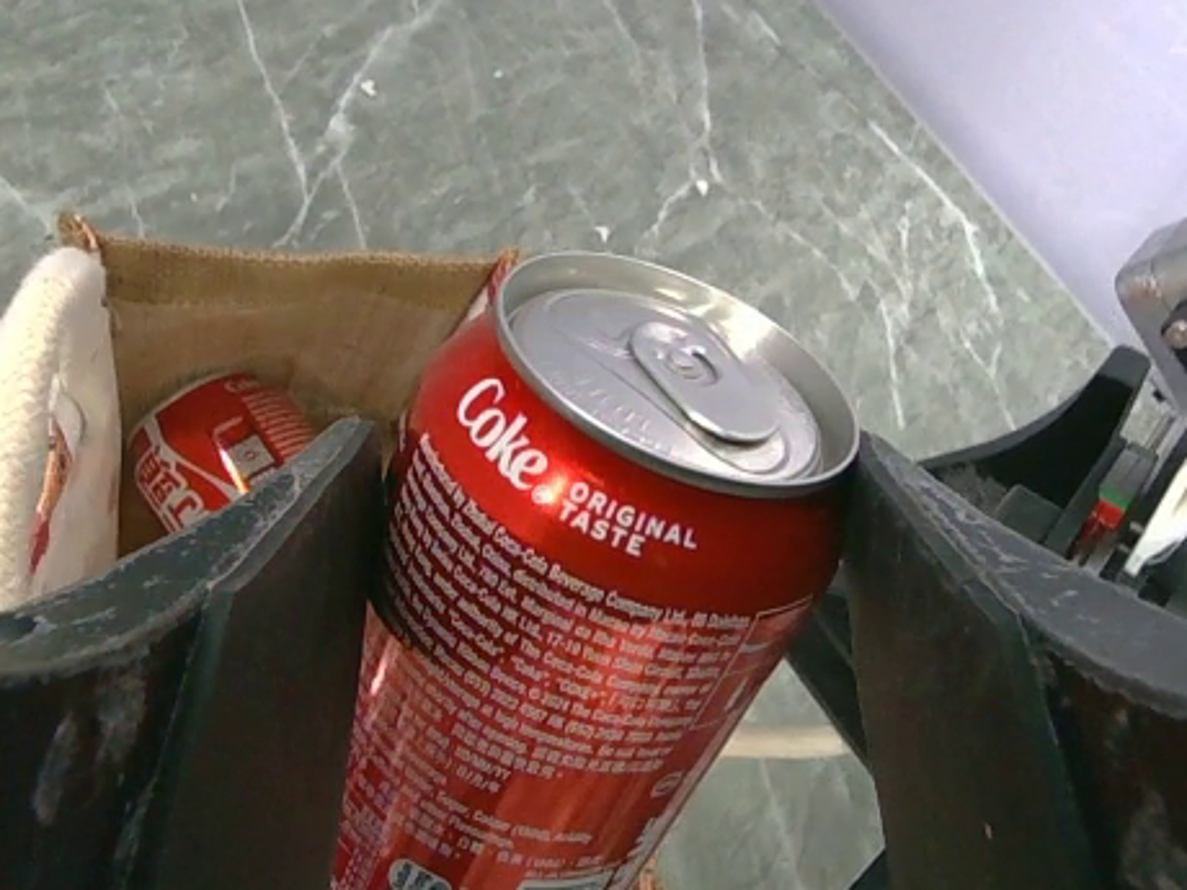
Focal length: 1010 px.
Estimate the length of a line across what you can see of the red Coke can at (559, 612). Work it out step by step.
Actual size ≈ 5.2 cm
Endpoints: (378, 588), (787, 644)
Size in pixels = √((787 − 378)² + (644 − 588)²) = 413 px
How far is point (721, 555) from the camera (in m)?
0.116
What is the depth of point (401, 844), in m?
0.129
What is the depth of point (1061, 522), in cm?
22.4
